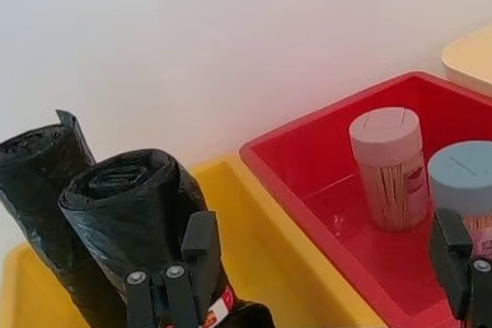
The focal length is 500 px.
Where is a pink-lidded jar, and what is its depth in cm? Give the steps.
Pixel: (387, 134)
Edges: (381, 108), (400, 228)
Apparent span = √((400 − 381)² + (228 − 108)²) = 121 px
True span ≈ 9.7 cm
Depth = focal length × true span / apparent span = 500 × 9.7 / 121 = 40.1 cm
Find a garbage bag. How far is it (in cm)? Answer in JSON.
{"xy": [28, 170], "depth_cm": 25.2}
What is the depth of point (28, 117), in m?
0.401
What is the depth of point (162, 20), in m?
0.417
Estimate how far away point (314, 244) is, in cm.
31.3
